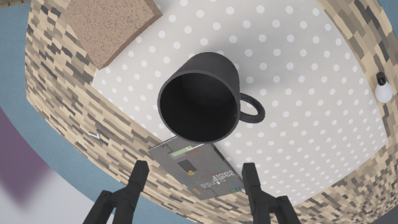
Operator: Is the distance from the camera to the book @ (197, 167) greater than the distance to the bulb @ (383, 88)?
Robot: yes
Operator: Estimate the distance between the camera and the hex key @ (95, 134). (Unit: cm) Reply in plain English.
Robot: Roughly 37.5 centimetres.
Operator: For the mug @ (205, 100) and pixel (258, 30), whose distance to the camera is larger? Reply in plain English.
Robot: The mug @ (205, 100).
